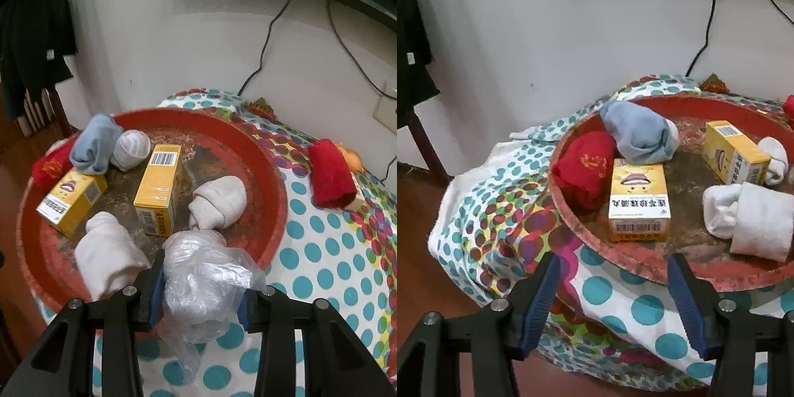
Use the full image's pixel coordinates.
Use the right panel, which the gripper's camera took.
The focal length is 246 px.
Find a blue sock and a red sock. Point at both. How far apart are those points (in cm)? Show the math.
Blue sock: at (641, 136), depth ≈ 23.0 cm
Red sock: at (585, 167), depth ≈ 21.8 cm
Offset across the image ≈ 6.1 cm
Depth offset = 23.0 − 21.8 = 1.2 cm
Straight-line distance = √(offset across the image² + depth offset²) = √(6.1² + 1.2²) = 6.2 cm
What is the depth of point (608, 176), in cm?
23.7
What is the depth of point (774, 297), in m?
0.15
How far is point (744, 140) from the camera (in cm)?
23.2
